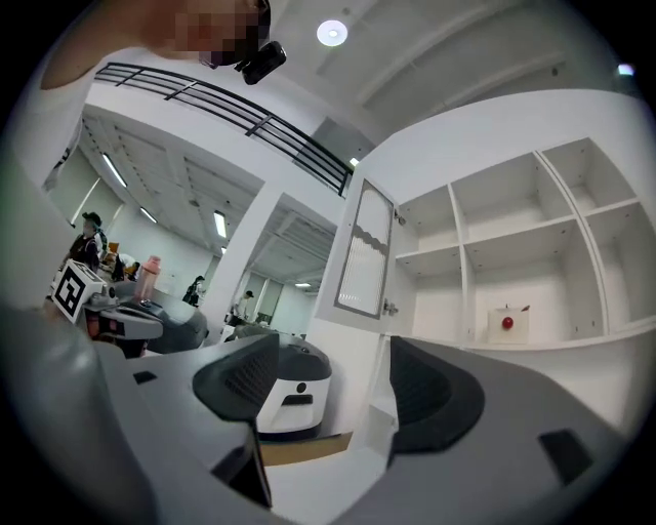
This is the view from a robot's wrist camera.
[request] Figure out whether the point at column 370, row 220 or the point at column 273, row 304 is nearer the camera.
[reply] The point at column 370, row 220
[request] Say how far the point at column 357, row 138 is from the point at column 247, row 192.
[reply] 9.1 ft
[request] What's the depth to the point at column 247, row 192?
[reply] 6.9 ft
